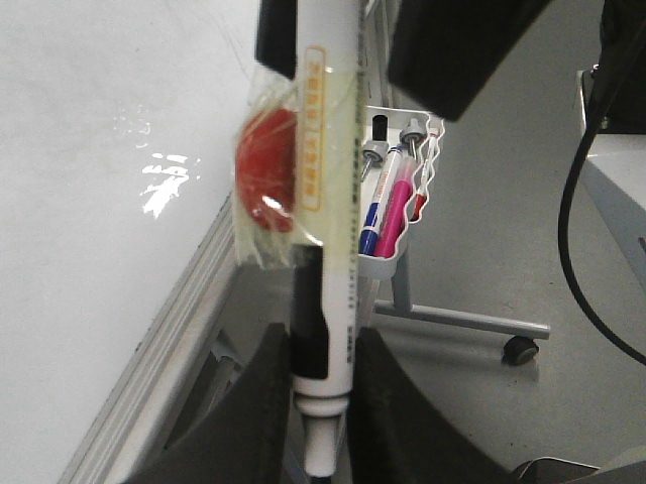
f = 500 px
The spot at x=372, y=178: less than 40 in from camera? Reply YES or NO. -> YES.
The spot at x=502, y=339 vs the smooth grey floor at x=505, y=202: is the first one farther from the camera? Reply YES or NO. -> NO.
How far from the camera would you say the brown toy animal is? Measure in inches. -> Not visible.
